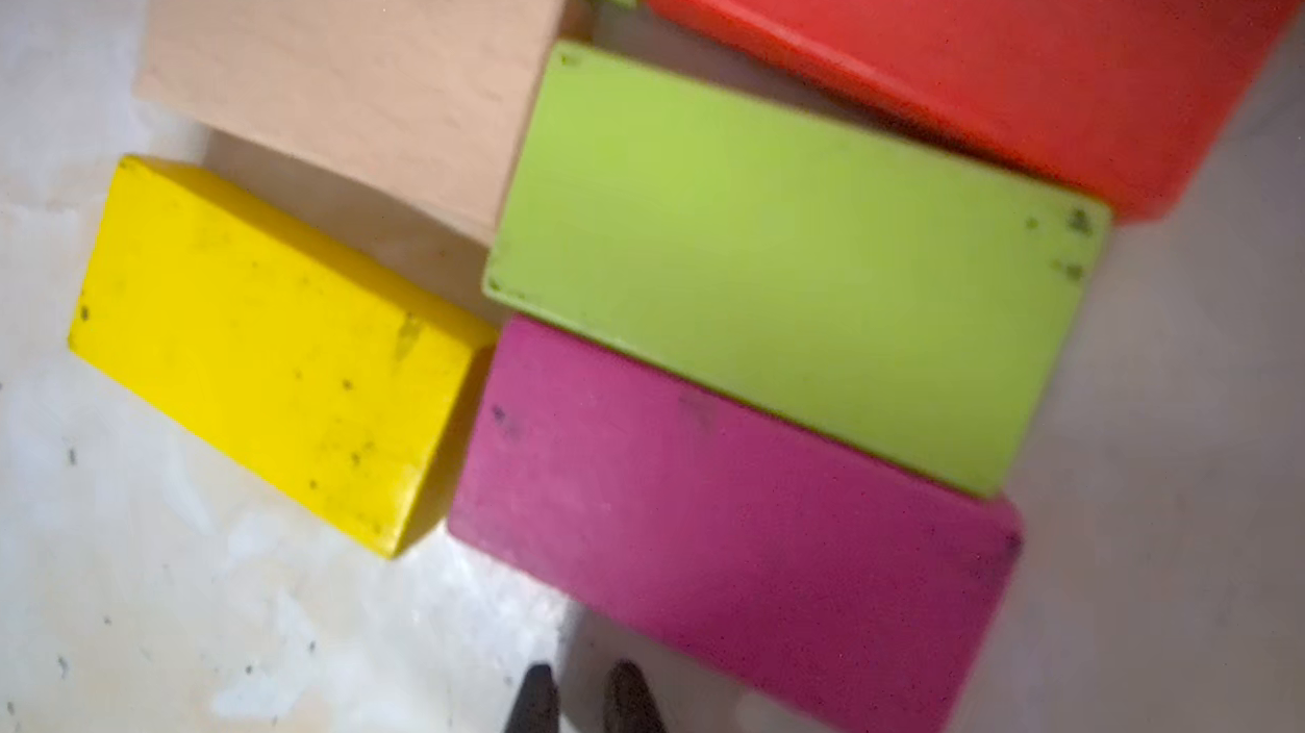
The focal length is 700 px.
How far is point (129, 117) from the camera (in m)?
0.119
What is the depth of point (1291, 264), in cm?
7.6
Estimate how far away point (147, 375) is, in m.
0.102
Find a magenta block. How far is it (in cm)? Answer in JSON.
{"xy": [731, 532], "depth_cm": 8.1}
